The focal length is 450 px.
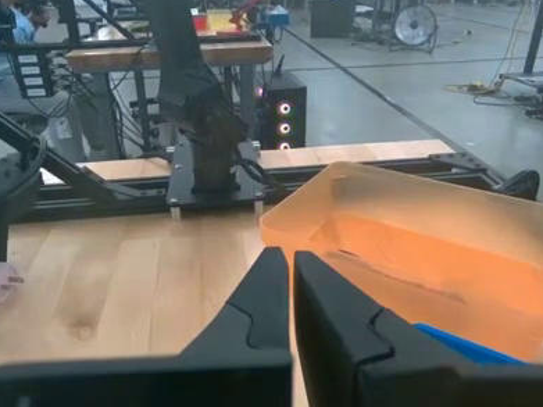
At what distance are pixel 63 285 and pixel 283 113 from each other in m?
2.275

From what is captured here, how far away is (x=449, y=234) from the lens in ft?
1.670

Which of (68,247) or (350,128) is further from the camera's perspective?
(350,128)

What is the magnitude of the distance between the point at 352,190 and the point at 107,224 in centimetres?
30.9

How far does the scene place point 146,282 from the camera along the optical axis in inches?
18.23

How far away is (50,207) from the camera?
0.571 m

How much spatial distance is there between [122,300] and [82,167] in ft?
0.693

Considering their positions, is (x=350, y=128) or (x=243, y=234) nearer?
(x=243, y=234)

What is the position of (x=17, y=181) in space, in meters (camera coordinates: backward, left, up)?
(-0.389, 0.222, 0.019)

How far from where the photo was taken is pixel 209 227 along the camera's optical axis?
558 millimetres

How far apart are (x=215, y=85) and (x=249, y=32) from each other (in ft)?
4.862

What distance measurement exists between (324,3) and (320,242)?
5493 mm

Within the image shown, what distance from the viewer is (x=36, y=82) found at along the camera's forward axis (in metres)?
1.829

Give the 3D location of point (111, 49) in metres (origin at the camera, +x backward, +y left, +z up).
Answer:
(-1.663, 0.594, 0.573)

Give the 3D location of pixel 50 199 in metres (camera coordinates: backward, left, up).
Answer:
(-0.585, 0.289, 0.006)

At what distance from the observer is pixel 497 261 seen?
1.566 ft

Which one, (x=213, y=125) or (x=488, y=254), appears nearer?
(x=488, y=254)

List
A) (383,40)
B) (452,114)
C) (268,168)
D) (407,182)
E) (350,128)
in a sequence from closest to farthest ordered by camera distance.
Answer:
(407,182) < (268,168) < (350,128) < (452,114) < (383,40)

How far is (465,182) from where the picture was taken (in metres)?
0.619

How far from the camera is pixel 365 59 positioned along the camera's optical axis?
16.296 ft

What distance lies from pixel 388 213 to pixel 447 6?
555.9 cm

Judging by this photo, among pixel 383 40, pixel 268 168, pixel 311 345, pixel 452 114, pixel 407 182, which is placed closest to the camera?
pixel 311 345

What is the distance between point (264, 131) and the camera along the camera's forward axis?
8.764 feet
